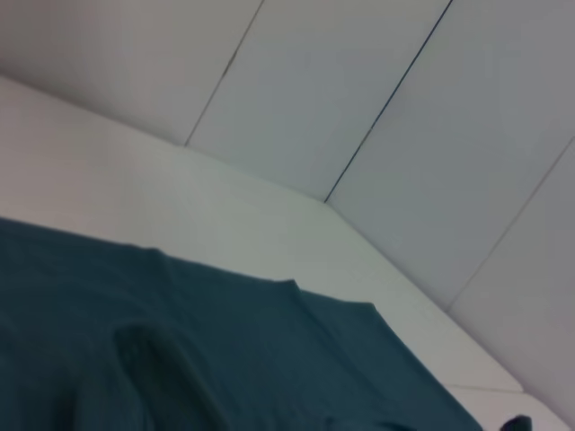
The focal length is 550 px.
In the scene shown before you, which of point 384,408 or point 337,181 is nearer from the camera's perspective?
point 384,408

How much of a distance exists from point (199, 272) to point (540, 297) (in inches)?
23.48

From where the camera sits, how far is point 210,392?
0.40 m

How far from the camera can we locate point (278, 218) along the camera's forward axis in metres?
0.93

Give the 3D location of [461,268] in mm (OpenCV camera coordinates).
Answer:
(325, 90, 998)

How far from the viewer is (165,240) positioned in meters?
0.60

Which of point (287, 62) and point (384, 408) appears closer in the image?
point (384, 408)

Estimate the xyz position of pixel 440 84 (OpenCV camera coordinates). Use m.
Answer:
(0.322, -0.273, 1.118)

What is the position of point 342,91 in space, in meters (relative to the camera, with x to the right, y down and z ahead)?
(0.125, -0.264, 1.126)

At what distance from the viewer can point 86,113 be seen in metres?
0.86

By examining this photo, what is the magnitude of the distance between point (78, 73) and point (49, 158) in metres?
0.28

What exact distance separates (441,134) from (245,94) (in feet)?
1.30

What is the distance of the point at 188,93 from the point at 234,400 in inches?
26.28

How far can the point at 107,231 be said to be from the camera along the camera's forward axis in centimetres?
54.9

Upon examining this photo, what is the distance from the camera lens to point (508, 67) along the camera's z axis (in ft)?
3.35

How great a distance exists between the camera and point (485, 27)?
3.518 ft

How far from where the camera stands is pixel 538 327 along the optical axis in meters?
0.88

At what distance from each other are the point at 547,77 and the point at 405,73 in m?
0.30

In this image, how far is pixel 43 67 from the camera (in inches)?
32.80

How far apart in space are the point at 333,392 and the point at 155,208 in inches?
12.43

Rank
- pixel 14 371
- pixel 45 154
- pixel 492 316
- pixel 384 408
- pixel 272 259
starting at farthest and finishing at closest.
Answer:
1. pixel 492 316
2. pixel 272 259
3. pixel 45 154
4. pixel 384 408
5. pixel 14 371

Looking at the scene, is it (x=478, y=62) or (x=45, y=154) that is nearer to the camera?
(x=45, y=154)

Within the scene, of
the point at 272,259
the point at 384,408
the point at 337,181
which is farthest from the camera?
the point at 337,181
